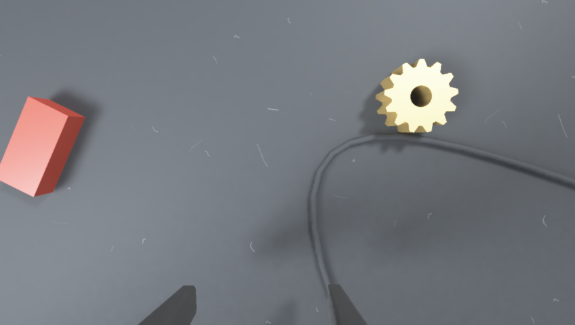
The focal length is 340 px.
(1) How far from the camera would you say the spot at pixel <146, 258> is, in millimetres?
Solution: Approx. 218 mm.
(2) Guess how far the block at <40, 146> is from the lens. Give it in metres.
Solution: Approx. 0.198 m.
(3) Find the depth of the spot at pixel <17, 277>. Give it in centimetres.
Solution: Approx. 22.2 cm.
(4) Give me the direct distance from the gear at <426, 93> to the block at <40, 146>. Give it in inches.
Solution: Approx. 8.8 in.
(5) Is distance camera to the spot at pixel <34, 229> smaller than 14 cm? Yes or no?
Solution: No.
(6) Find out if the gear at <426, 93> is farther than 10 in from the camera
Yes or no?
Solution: No.
